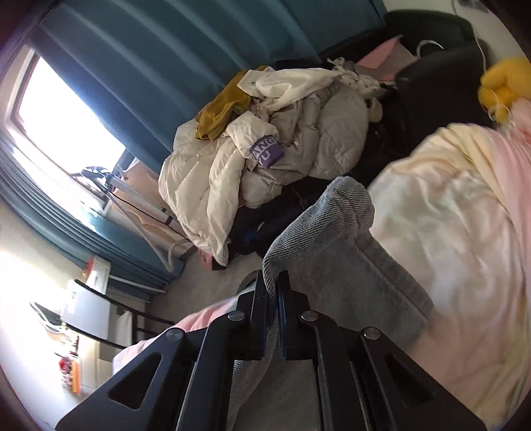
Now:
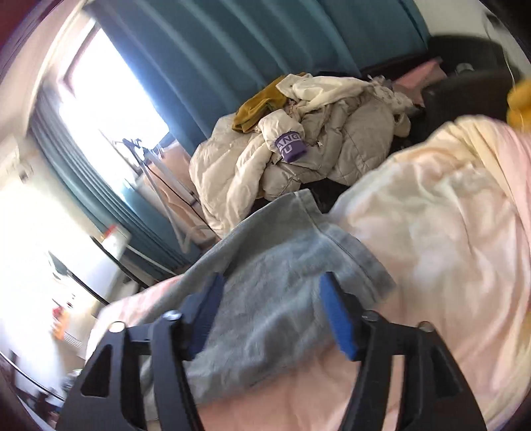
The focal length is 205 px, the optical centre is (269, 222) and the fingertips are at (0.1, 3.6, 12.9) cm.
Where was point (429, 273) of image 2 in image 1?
[447, 289]
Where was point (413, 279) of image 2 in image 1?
[434, 295]
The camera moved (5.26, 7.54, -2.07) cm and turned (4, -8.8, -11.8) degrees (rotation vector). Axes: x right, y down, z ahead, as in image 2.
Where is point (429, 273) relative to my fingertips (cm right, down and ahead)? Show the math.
Match in image 1: (447, 289)
Lens distortion: too large to triangulate
Estimated depth ≈ 13.7 cm
Right of the camera ≈ 14.3 cm
Down from the camera ≈ 4.6 cm
Offset = (right, down, depth) − fingertips = (14.3, 4.6, 13.7) − (0.1, 3.6, 12.9) = (14.2, 1.0, 0.8) cm
Would the fingertips close on that exact spot? no
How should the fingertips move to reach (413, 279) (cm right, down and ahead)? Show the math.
Match in image 1: (434, 295)
Lens distortion: too large to triangulate
Estimated depth ≈ 14.8 cm
Right of the camera ≈ 13.1 cm
Down from the camera ≈ 5.2 cm
Offset = (right, down, depth) − fingertips = (13.1, 5.2, 14.8) − (0.1, 3.6, 12.9) = (13.0, 1.6, 1.9) cm
Would the fingertips close on that exact spot? no
